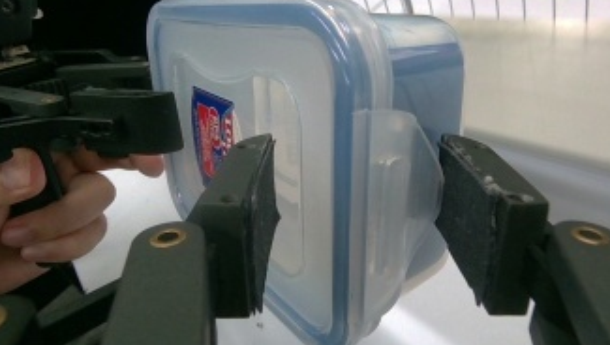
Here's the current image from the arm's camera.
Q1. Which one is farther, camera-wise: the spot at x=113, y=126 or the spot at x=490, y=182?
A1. spot at x=113, y=126

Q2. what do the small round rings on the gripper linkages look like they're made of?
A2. brass-coloured metal

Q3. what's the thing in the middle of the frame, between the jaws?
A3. a clear storage container with a lid

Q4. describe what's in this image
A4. Black gripper jaws sit either side of the edge of a clear lidded container with blue trim and a red and blue label, while a hand holds another black gripper at the left.

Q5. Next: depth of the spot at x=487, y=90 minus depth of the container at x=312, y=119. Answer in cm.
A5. 20.8

